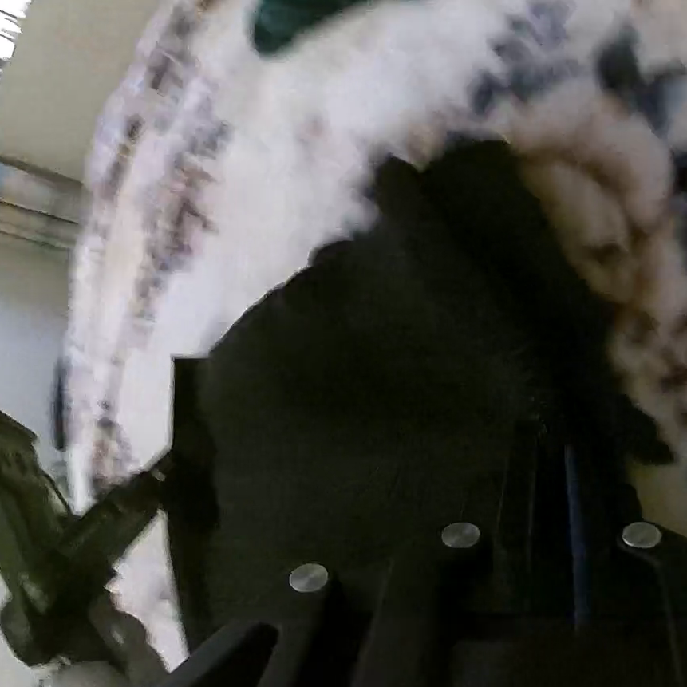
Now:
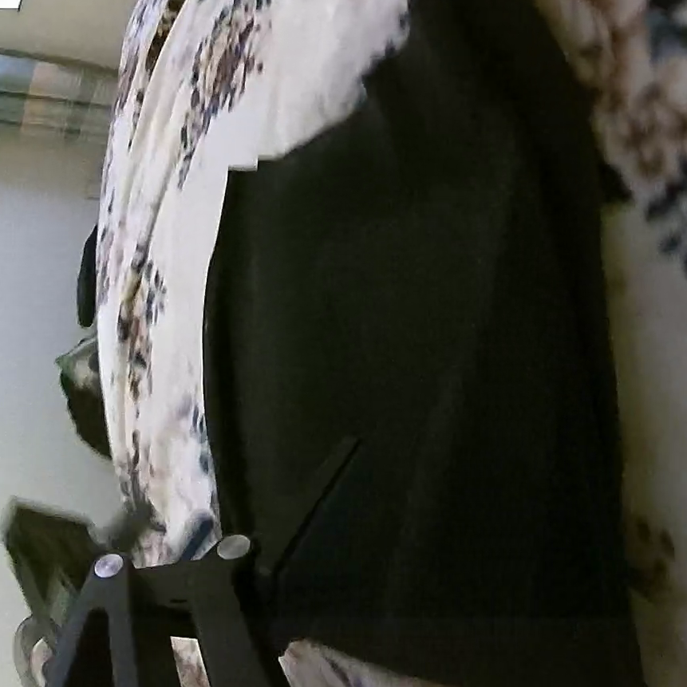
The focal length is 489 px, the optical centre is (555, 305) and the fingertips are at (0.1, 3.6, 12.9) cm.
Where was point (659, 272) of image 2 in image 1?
out of view
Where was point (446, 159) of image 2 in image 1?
[433, 399]
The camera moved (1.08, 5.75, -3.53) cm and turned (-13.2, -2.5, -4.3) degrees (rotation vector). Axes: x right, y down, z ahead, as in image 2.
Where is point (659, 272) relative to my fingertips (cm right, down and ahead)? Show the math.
Same point in image 1: out of view, so can't triangulate
Depth: about 18.0 cm
Right of the camera = (x - centre x) * depth / focal length = (659 - 555) * 18.0 / 489 = 3.8 cm
Down from the camera = (y - centre y) * depth / focal length = (272 - 305) * 18.0 / 489 = -1.2 cm
From the fingertips = (right, down, depth) - fingertips = (3.8, -1.2, 18.0) - (0.1, 3.6, 12.9) = (3.7, -4.8, 5.1) cm
Between the fingers? no
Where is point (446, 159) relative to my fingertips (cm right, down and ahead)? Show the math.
Same point in image 1: (433, 399)
Lens distortion: too large to triangulate
Depth: about 21.2 cm
Right of the camera: about -5.0 cm
Down from the camera: about -6.7 cm
From the fingertips = (right, down, depth) - fingertips = (-5.0, -6.7, 21.2) - (0.1, 3.6, 12.9) = (-5.1, -10.3, 8.3) cm
Between the fingers? no
